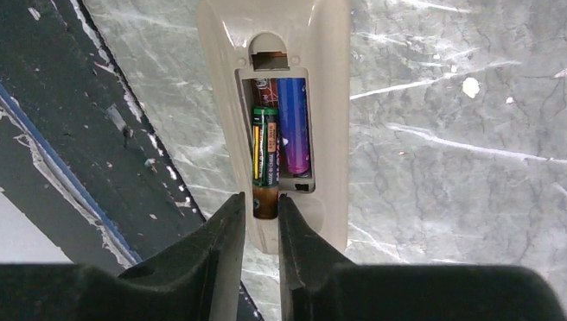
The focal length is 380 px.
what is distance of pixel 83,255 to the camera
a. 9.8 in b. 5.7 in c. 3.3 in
a.
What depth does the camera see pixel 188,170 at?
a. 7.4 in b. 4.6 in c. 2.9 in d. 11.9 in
a.
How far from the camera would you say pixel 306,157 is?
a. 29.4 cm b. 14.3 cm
b.
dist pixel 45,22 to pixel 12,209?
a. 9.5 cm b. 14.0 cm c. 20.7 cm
b.
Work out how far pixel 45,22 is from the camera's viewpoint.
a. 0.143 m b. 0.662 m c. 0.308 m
a.
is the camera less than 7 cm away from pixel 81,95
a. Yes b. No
b.
